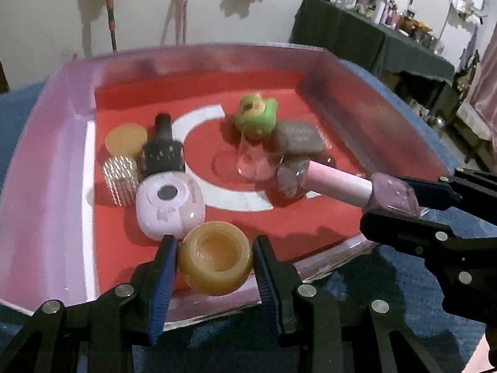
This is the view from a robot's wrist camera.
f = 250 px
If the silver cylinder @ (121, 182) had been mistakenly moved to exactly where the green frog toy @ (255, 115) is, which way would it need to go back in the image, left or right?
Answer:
Left
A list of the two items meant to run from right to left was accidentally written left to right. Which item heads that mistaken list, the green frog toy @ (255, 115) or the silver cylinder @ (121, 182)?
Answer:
The silver cylinder
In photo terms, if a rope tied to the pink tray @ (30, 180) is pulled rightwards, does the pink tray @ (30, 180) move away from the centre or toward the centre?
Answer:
Toward the centre
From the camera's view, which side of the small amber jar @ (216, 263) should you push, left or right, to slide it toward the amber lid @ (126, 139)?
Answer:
Right
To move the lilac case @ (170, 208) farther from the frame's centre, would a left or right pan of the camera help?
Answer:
Right
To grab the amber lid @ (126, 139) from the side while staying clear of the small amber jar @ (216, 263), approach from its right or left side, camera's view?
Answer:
Left
